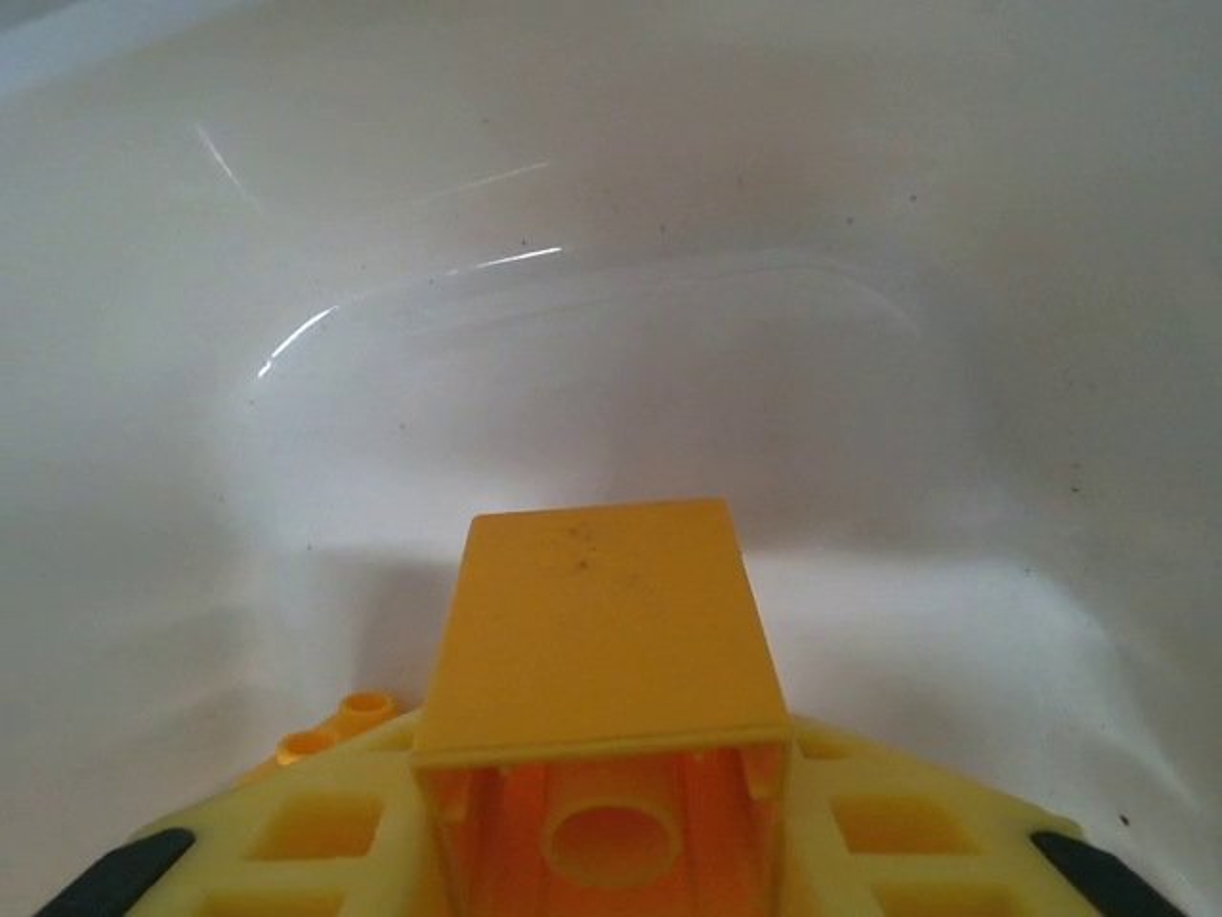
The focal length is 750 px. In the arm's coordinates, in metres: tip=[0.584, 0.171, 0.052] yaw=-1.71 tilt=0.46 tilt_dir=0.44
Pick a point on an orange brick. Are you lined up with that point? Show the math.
Orange brick: at (602, 640)
Spot straight below the gripper: (616, 750)
Error right in the picture ≈ 0.002 m
Error up in the picture ≈ 0.019 m
Picture right, in the arm's axes = (cos(yaw), sin(yaw)) = (cos(-1.71), sin(-1.71)) = (-0.139, -0.990)
Picture up, in the arm's axes = (-sin(yaw), cos(yaw)) = (0.990, -0.139)
Move = error right × picture right + error up × picture up = 0.002 × (-0.139, -0.990) + 0.019 × (0.990, -0.139) = (0.019, -0.005) m
Target = tip + move = (0.584, 0.171) + (0.019, -0.005) = (0.603, 0.166) m
Distance to move = √(0.019² + (-0.005)²) = 0.01965 m
Lined up (within 0.02 m)? 0.01965 < 0.02, so yes
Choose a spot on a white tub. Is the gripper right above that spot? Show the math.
White tub: at (611, 287)
Spot straight below the gripper: (616, 750)
Error right in the picture ≈ -0.008 m
Error up in the picture ≈ 0.062 m
Picture right, in the arm's axes = (cos(yaw), sin(yaw)) = (cos(-1.71), sin(-1.71)) = (-0.139, -0.990)
Picture up, in the arm's axes = (-sin(yaw), cos(yaw)) = (0.990, -0.139)
Move = error right × picture right + error up × picture up = -0.008 × (-0.139, -0.990) + 0.062 × (0.990, -0.139) = (0.062, -0.001) m
Target = tip + move = (0.584, 0.171) + (0.062, -0.001) = (0.646, 0.170) m
Distance to move = √(0.062² + (-0.001)²) = 0.062 m
Lined up (within 0.02 m)? 0.062 ≥ 0.02, so no
